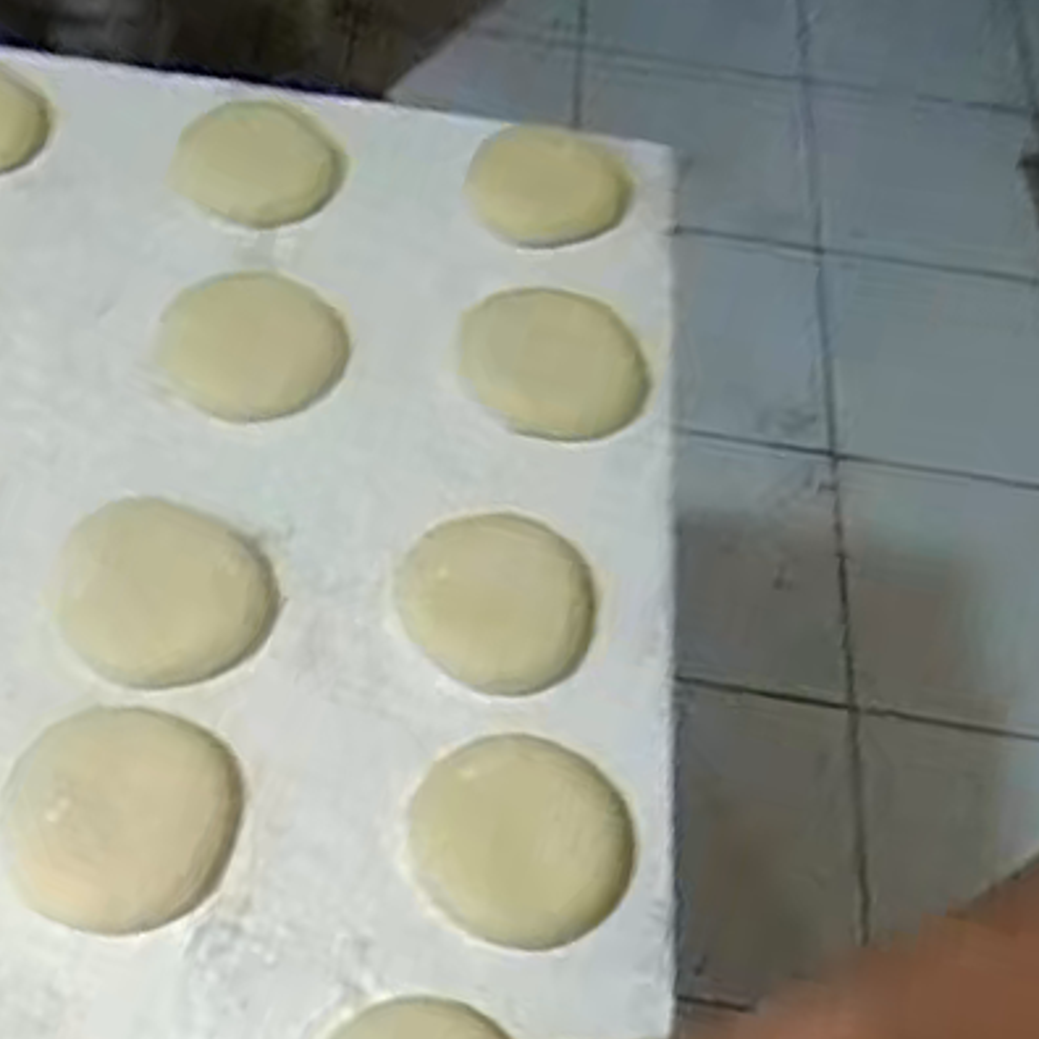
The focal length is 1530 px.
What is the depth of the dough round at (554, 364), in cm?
57.2
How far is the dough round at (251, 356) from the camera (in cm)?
57.3
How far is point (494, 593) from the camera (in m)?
0.50
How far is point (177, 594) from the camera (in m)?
0.50
